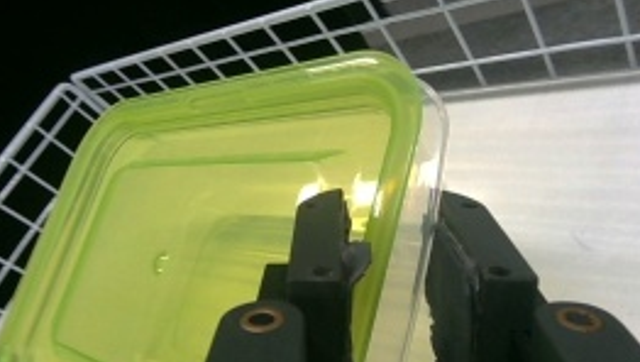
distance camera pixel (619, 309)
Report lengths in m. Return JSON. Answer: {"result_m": 0.122}
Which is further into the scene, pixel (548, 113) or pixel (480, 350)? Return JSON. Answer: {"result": "pixel (548, 113)"}
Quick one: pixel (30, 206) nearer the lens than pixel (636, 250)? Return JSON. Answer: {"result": false}
